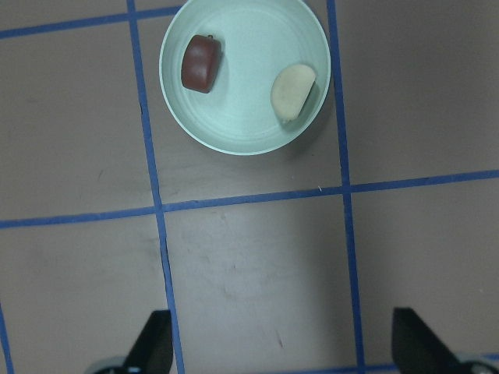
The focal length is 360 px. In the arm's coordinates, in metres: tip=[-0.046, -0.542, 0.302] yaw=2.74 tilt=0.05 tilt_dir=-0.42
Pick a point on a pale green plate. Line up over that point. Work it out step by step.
Pale green plate: pixel (266, 35)
Spot straight below the gripper: (274, 208)
Gap right in the image: about -0.009 m
Gap up in the image: about 0.212 m
Image right, in the arm's axes = (cos(yaw), sin(yaw)) = (cos(2.74), sin(2.74)) = (-0.920, 0.391)
Image up, in the arm's axes = (-sin(yaw), cos(yaw)) = (-0.391, -0.920)
Move = gap right * image right + gap up * image up = -0.009 * (-0.920, 0.391) + 0.212 * (-0.391, -0.920) = (-0.075, -0.199) m
New position = tip + move = (-0.046, -0.542) + (-0.075, -0.199) = (-0.121, -0.741) m
Distance to move = sqrt((-0.075)^2 + (-0.199)^2) = 0.213 m
Already lined up (within 0.02 m)? 0.213 >= 0.02, so no
